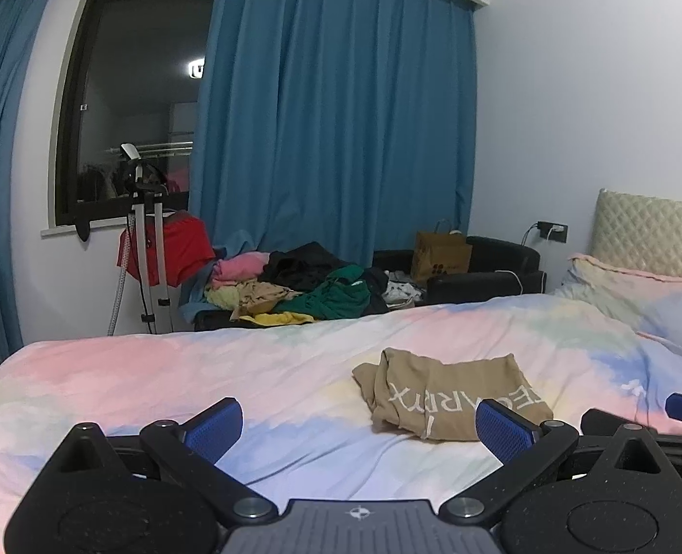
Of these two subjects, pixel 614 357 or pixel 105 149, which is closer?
pixel 614 357

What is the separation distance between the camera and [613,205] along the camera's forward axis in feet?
3.929

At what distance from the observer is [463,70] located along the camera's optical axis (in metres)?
1.983

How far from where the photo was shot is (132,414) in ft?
1.475

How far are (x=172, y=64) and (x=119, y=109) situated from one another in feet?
1.185

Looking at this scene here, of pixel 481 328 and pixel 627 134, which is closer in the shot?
pixel 481 328

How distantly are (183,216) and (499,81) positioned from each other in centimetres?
189.8

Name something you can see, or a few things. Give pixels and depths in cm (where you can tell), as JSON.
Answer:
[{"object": "blue curtain", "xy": [338, 121], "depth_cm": 181.1}, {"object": "pastel bedspread", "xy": [162, 379], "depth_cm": 55.9}, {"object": "garment", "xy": [450, 394], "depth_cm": 49.6}, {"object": "pillow", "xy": [649, 297], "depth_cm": 91.6}, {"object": "quilted headboard", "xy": [673, 233]}]

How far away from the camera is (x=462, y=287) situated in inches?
54.31

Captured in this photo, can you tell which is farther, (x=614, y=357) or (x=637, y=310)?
(x=637, y=310)

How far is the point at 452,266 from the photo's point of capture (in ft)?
6.141

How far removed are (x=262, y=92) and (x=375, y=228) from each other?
93.0cm

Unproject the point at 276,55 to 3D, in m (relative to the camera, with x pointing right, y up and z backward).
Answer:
(-0.331, 1.117, -1.569)

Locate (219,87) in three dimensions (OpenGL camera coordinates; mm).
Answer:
(-588, 927, -1527)

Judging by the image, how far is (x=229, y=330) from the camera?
77.0cm

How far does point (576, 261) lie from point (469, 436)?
47.38 inches

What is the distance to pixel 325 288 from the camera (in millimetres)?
1501

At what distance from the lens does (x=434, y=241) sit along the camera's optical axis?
1866 mm
